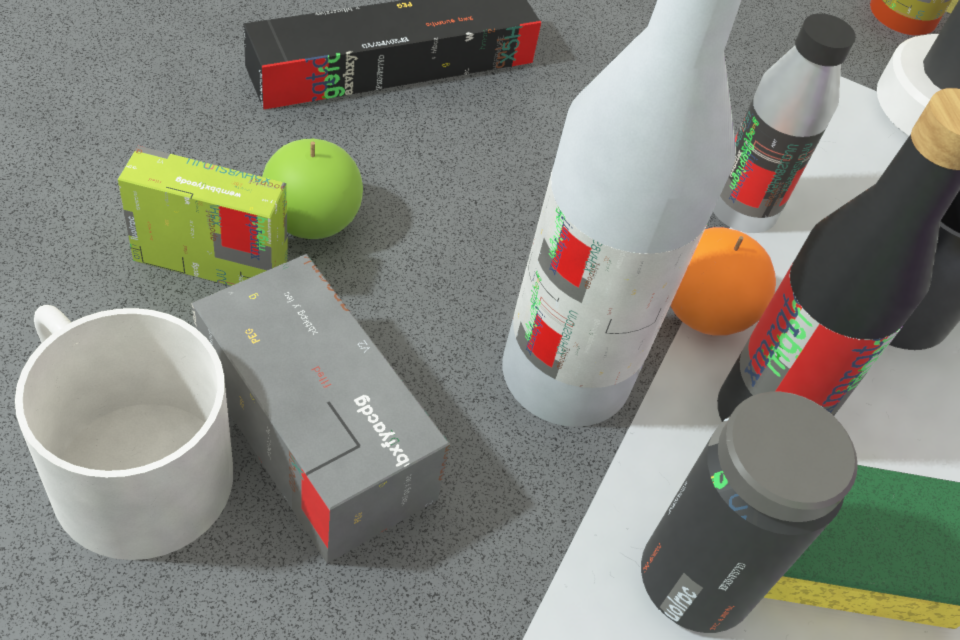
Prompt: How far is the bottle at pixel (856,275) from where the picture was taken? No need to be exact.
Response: Around 485 mm.

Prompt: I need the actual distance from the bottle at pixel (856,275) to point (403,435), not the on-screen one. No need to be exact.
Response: Around 221 mm.

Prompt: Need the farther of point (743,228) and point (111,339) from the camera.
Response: Point (743,228).

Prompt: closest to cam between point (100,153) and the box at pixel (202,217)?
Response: The box at pixel (202,217).

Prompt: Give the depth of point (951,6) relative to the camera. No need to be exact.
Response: Around 2394 mm.

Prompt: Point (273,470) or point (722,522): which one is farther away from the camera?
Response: Point (273,470).

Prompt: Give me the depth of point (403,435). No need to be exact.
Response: Around 509 mm.

